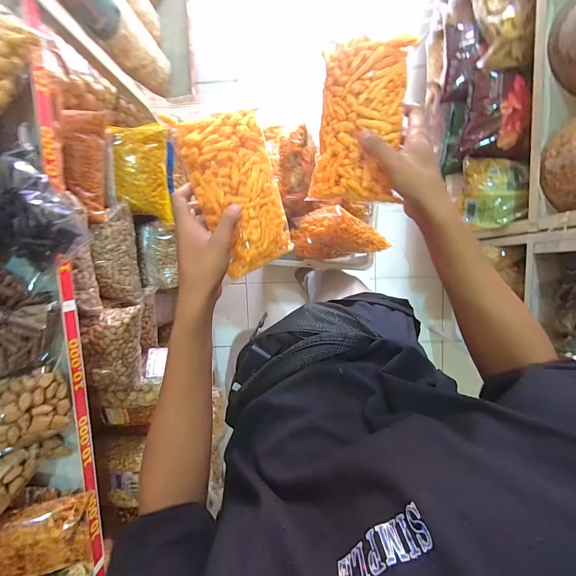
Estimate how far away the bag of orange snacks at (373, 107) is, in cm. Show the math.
Edges: (370, 38), (351, 202)
Physical size ≈ 20.9 cm
Size in pixels = √((370 - 351)² + (202 - 38)²) = 165 px
Focal length ≈ 300 px
Distance from the camera = focal length × physical size / size in pixels = 300 × 20.9 / 165 = 38.0 cm
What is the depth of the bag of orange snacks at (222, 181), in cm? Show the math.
Edges: (201, 115), (264, 266)
Physical size ≈ 20.1 cm
Size in pixels = √((264 - 201)² + (266 - 115)²) = 164 px
Distance from the camera = focal length × physical size / size in pixels = 300 × 20.1 / 164 = 36.8 cm
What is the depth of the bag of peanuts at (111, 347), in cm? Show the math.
Edges: (111, 308), (111, 390)
Physical size ≈ 18.9 cm
Size in pixels = 390 - 308 = 82 px
Distance from the camera = focal length × physical size / size in pixels = 300 × 18.9 / 82 = 69.1 cm
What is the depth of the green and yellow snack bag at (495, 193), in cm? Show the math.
Edges: (492, 158), (492, 229)
Physical size ≈ 20.0 cm
Size in pixels = 229 - 158 = 71 px
Distance from the camera = focal length × physical size / size in pixels = 300 × 20.0 / 71 = 84.5 cm
